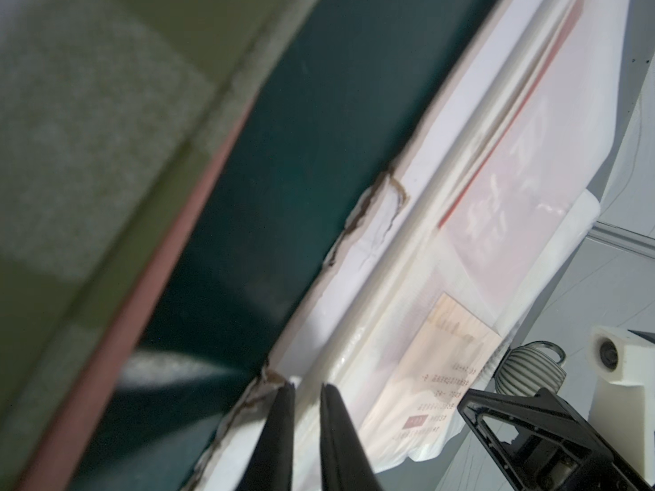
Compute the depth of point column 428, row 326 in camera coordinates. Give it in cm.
about 14.1 cm
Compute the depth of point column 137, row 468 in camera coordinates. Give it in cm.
about 6.9 cm
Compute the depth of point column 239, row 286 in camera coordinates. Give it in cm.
about 6.7 cm
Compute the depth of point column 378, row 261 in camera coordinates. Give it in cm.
about 9.7 cm
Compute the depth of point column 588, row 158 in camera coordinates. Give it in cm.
about 21.8 cm
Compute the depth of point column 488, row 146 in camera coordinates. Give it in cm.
about 10.1 cm
